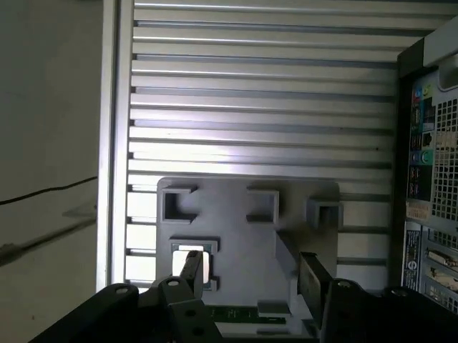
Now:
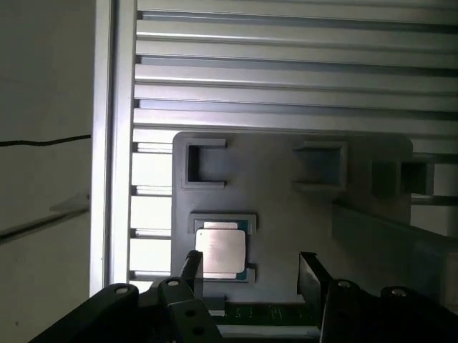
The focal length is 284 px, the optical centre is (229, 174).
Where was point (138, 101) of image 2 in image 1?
[132, 153]
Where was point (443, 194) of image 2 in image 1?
[365, 225]
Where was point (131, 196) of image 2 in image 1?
[126, 225]
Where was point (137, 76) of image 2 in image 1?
[131, 135]
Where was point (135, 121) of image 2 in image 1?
[130, 168]
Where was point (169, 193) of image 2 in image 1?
[155, 222]
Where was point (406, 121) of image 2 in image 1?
[335, 169]
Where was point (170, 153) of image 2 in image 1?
[155, 193]
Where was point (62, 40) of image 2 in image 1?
[75, 61]
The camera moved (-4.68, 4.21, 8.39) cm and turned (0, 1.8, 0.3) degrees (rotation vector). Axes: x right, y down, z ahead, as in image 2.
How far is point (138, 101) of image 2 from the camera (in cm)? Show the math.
Same point in image 1: (132, 153)
Lens distortion: small
With the camera's turn undone = (132, 153) rotated by (0, -1.8, -0.3) degrees = (122, 153)
Shift in y = 153 - 101 = 52 px
Pixels from centre = 153 - 174 = -21 px
Depth = (focal length * move down - pixels from centre * move ahead) / shift = (284 * 4.21 - (-21) * 8.39) / 52 = (1195.64 - (-176.19)) / 52 = 1371.83 / 52 = 26.4 cm
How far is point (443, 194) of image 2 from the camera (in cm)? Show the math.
Same point in image 1: (365, 225)
Lens distortion: small
With the camera's turn undone = (365, 225) rotated by (0, -1.8, -0.3) degrees = (354, 224)
Shift in x = 354 - 443 = -89 px
Pixels from centre = 354 - 229 = 125 px
Depth = (focal length * move right - pixels from centre * move ahead) / shift = (284 * (-4.68) - 125 * 8.39) / (-89) = (-1329.12 - 1048.75) / (-89) = -2377.87 / (-89) = 26.7 cm
